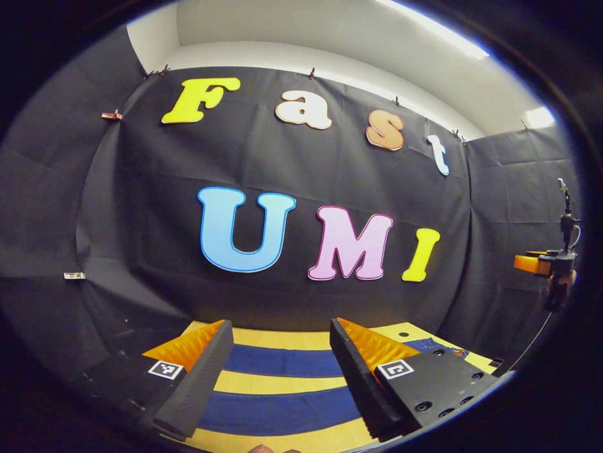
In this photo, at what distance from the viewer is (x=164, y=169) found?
61.2 centimetres

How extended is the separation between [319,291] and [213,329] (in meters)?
0.655

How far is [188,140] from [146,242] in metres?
0.485

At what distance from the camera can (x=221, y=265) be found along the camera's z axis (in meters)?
0.632

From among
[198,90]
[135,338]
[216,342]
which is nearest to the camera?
[216,342]

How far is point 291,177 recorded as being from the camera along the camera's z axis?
70.7 centimetres

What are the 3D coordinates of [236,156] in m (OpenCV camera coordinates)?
(-0.234, -0.293, 0.672)

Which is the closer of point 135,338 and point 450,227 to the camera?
point 135,338

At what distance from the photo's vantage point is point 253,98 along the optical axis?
0.715 metres

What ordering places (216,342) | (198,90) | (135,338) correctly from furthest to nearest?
(198,90) → (135,338) → (216,342)

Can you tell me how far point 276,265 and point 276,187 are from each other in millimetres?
310

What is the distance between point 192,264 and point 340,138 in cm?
81.6

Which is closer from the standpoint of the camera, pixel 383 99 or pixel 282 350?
pixel 282 350

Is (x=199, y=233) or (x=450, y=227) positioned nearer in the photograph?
(x=199, y=233)

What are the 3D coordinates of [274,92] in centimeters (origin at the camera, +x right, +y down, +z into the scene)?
(-10.5, -71.7, 74.1)

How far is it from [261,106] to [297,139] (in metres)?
0.254

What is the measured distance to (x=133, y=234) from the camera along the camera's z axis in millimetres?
585

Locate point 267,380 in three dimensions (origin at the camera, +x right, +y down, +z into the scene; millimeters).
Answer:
(-83, 500, 406)

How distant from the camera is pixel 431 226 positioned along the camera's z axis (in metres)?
0.863

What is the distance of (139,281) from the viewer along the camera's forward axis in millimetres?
574

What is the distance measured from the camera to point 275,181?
2.267 feet

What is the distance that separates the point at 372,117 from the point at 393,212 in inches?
22.15

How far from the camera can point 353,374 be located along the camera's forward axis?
7.5cm
